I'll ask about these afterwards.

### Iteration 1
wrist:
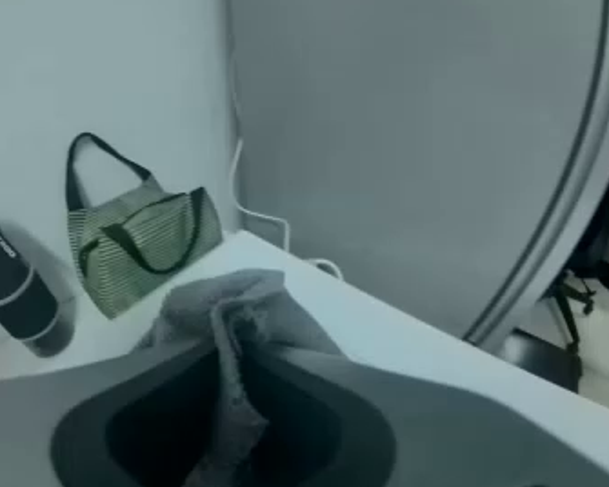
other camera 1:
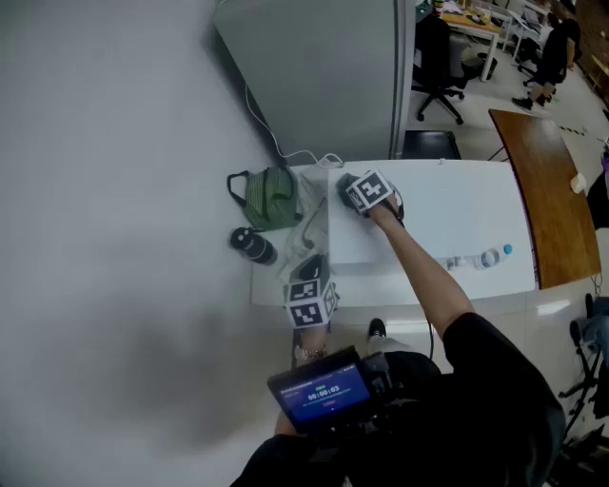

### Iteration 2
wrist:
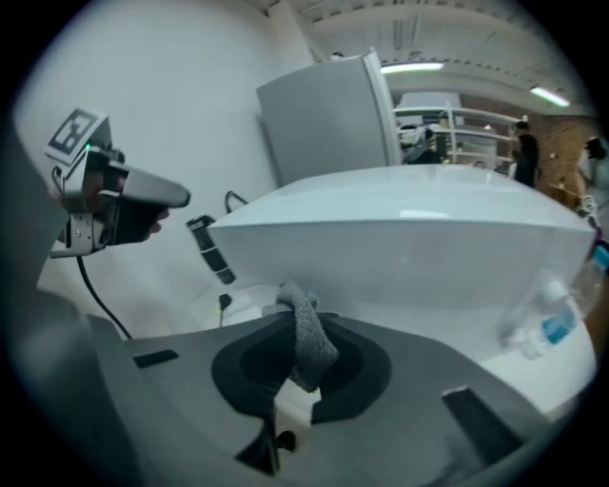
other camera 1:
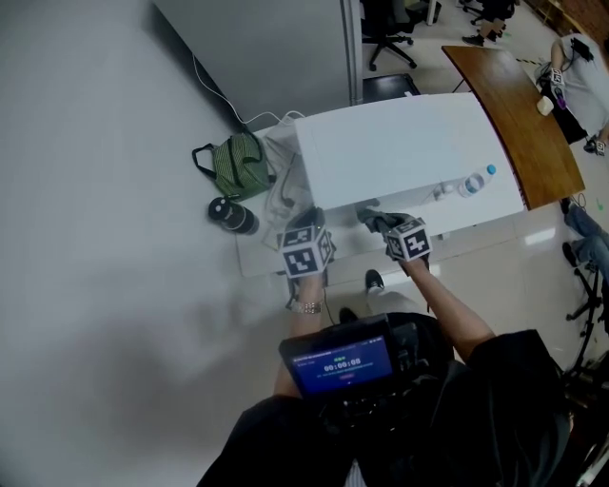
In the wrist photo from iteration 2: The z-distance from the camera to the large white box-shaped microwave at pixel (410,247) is 8.8 cm.
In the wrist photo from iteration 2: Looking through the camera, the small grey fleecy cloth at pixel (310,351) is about 8.0 cm away.
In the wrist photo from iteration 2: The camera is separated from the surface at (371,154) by 51.3 cm.
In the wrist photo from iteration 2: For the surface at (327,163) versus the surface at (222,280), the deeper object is the surface at (327,163).
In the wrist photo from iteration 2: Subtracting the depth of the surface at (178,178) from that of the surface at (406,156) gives 64.4 cm.
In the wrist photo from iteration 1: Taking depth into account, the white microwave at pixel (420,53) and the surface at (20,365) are 71.1 cm apart.
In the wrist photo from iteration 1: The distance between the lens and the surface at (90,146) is 33.3 cm.
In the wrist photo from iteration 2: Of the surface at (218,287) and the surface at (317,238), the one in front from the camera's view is the surface at (317,238).
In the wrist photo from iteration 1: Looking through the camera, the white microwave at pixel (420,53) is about 30.1 cm away.
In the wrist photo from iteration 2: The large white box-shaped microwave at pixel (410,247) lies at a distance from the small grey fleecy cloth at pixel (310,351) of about 9.8 cm.
